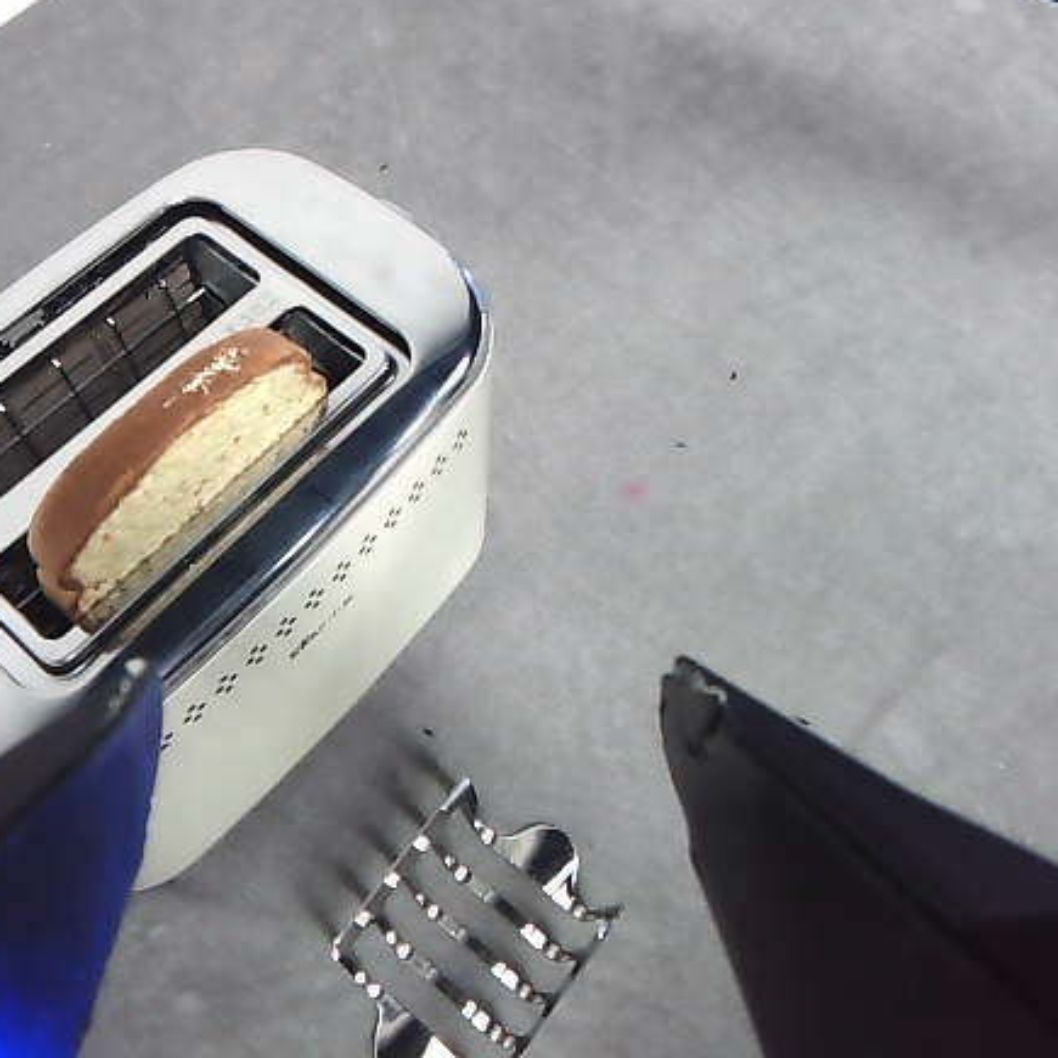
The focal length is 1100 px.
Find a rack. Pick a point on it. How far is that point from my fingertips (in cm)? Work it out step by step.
Where the fingertips would meet: pixel (414, 698), depth ≈ 13.3 cm
Rack: pixel (475, 925), depth ≈ 45.8 cm
Forward = object depth - fingertip depth = 45.8 - 13.3 = 32.5 cm
Right of the fingertips ≈ 2.5 cm
Down from the fingertips ≈ 15.9 cm
Straight-line distance = sqrt(forward^2 + right^2 + down^2) = sqrt(32.5^2 + 2.5^2 + 15.9^2) = 36.3 cm
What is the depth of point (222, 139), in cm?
68.4
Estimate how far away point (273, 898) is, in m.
0.47
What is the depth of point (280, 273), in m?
0.41
